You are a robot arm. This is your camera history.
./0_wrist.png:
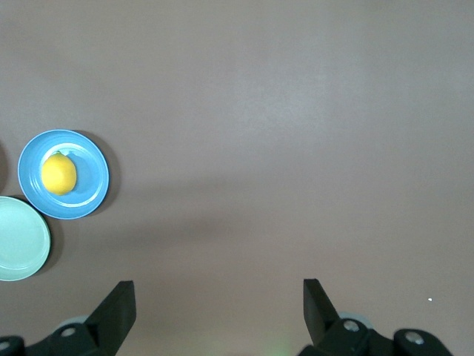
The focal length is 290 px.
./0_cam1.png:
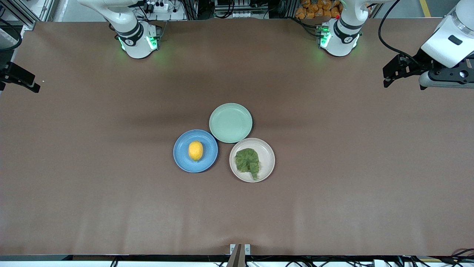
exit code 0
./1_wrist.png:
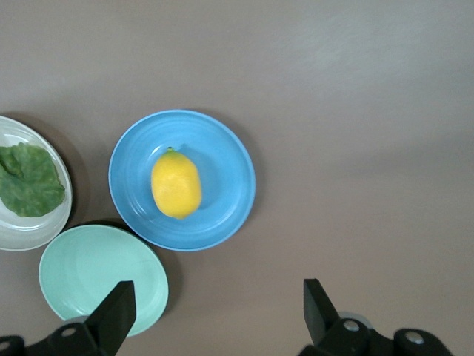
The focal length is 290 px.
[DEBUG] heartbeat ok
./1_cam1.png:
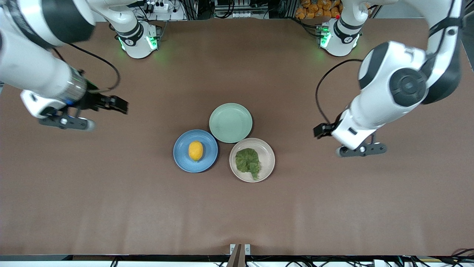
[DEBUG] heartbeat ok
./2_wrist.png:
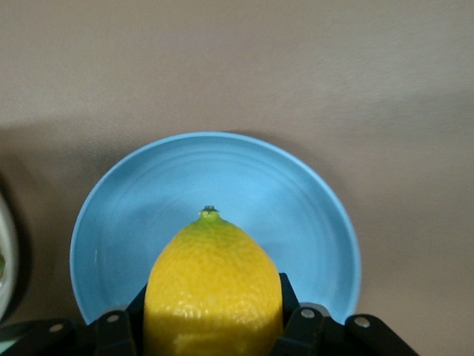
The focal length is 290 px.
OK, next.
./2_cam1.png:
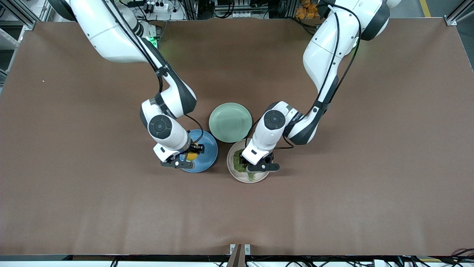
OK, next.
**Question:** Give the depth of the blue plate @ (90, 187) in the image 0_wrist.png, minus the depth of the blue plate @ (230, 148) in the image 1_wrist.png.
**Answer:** 26.0 cm.

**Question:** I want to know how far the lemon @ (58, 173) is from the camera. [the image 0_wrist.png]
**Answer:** 57.9 cm.

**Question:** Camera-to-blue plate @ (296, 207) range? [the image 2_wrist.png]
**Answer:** 19.3 cm.

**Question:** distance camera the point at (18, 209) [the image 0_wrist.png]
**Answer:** 64.1 cm.

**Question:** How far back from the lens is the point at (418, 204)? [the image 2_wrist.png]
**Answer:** 20.2 cm.

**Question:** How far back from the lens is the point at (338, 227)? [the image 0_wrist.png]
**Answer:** 65.3 cm.

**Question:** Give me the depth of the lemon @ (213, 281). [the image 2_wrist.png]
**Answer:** 10.2 cm.

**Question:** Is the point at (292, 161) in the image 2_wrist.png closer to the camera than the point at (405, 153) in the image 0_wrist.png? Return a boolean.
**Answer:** True

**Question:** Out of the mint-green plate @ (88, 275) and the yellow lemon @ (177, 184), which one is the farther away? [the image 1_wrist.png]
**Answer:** The mint-green plate.

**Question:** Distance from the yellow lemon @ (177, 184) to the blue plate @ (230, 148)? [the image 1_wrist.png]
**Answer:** 8.5 cm.

